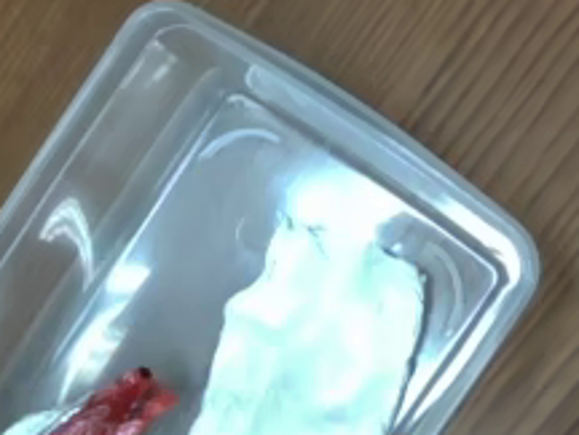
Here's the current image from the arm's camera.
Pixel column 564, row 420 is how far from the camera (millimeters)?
Roughly 383 mm
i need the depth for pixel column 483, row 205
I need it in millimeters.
Roughly 348 mm
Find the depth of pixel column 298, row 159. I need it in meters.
Roughly 0.42 m
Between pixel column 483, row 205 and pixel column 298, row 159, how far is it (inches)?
Roughly 4 in
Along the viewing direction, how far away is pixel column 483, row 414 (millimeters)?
Roughly 392 mm
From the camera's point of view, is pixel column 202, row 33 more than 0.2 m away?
Yes
